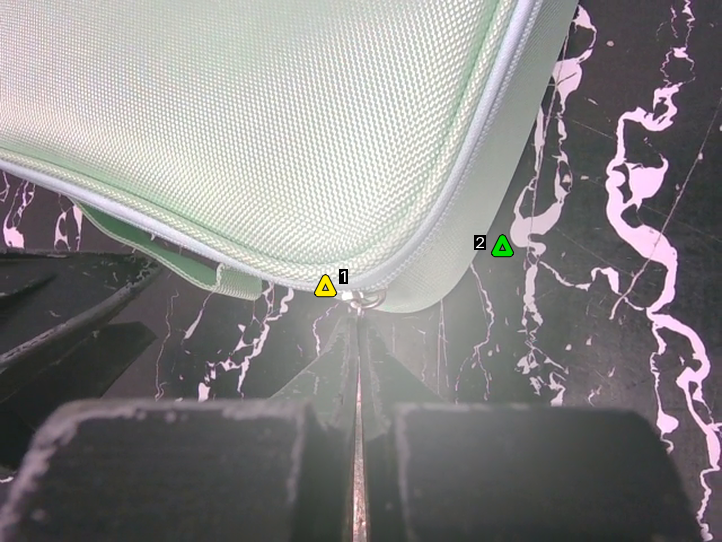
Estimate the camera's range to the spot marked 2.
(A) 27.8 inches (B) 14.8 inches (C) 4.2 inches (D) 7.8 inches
D
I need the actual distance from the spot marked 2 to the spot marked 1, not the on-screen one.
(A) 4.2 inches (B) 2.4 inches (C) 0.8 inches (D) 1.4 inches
A
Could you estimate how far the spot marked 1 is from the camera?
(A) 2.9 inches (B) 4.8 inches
B
